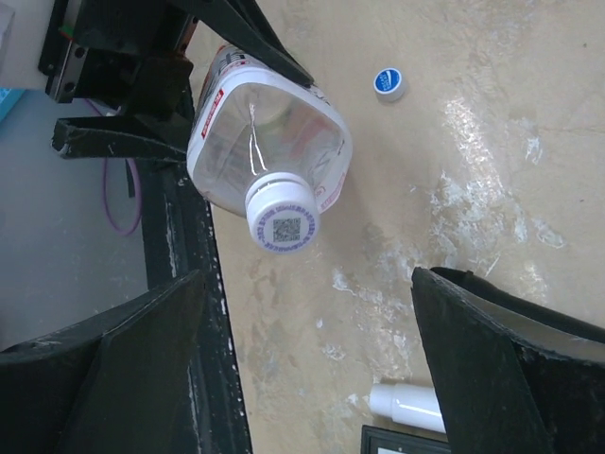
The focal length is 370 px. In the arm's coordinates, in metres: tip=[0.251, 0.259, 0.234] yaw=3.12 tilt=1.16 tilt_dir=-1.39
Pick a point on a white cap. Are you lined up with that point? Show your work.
White cap: at (282, 213)
Spot straight below the gripper: (408, 302)
Gap right in the picture ≈ -0.005 m
Gap up in the picture ≈ 0.024 m
Picture right, in the arm's axes = (cos(yaw), sin(yaw)) = (cos(3.12), sin(3.12)) = (-1.000, 0.022)
Picture up, in the arm's axes = (-sin(yaw), cos(yaw)) = (-0.022, -1.000)
Move = gap right × picture right + gap up × picture up = -0.005 × (-1.000, 0.022) + 0.024 × (-0.022, -1.000) = (0.004, -0.024) m
New position = tip + move = (0.251, 0.259) + (0.004, -0.024) = (0.255, 0.235) m
Length of the move = √(0.004² + (-0.024)²) = 0.024 m
Lined up (within 0.02 m)? 0.024 ≥ 0.02, so no
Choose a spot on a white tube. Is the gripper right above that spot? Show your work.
White tube: at (412, 406)
Spot straight below the gripper: (408, 302)
Gap right in the picture ≈ 0.003 m
Gap up in the picture ≈ -0.085 m
Picture right, in the arm's axes = (cos(yaw), sin(yaw)) = (cos(3.12), sin(3.12)) = (-1.000, 0.022)
Picture up, in the arm's axes = (-sin(yaw), cos(yaw)) = (-0.022, -1.000)
Move = gap right × picture right + gap up × picture up = 0.003 × (-1.000, 0.022) + (-0.085) × (-0.022, -1.000) = (-0.001, 0.085) m
New position = tip + move = (0.251, 0.259) + (-0.001, 0.085) = (0.250, 0.344) m
Length of the move = √((-0.001)² + 0.085²) = 0.085 m
Lined up (within 0.02 m)? 0.085 ≥ 0.02, so no
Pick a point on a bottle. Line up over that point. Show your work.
Bottle: at (269, 151)
Spot straight below the gripper: (408, 302)
Gap right in the picture ≈ -0.017 m
Gap up in the picture ≈ 0.058 m
Picture right, in the arm's axes = (cos(yaw), sin(yaw)) = (cos(3.12), sin(3.12)) = (-1.000, 0.022)
Picture up, in the arm's axes = (-sin(yaw), cos(yaw)) = (-0.022, -1.000)
Move = gap right × picture right + gap up × picture up = -0.017 × (-1.000, 0.022) + 0.058 × (-0.022, -1.000) = (0.016, -0.058) m
New position = tip + move = (0.251, 0.259) + (0.016, -0.058) = (0.267, 0.201) m
Length of the move = √(0.016² + (-0.058)²) = 0.060 m
Lined up to begin with (within 0.02 m)? 0.060 ≥ 0.02, so no
